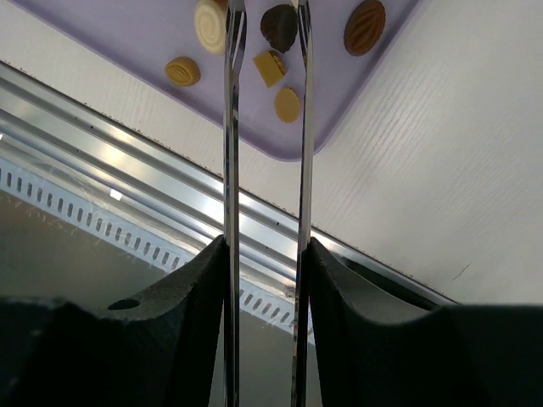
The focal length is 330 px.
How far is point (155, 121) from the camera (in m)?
0.29
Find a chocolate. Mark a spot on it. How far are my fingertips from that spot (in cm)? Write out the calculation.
Where the fingertips would meet: at (266, 243), depth ~ 14.9 cm
Chocolate: at (280, 20), depth ~ 21.8 cm
Forward = object depth - fingertip depth = 21.8 - 14.9 = 6.9 cm
Right of the fingertips ~ 0.8 cm
Down from the fingertips ~ -13.9 cm
Total distance = sqrt(forward**2 + right**2 + down**2) = sqrt(6.9**2 + 0.8**2 + (-13.9)**2) = 15.5 cm
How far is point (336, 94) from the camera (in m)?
0.25
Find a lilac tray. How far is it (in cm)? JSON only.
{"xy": [140, 34], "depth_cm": 25.4}
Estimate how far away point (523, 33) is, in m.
0.22
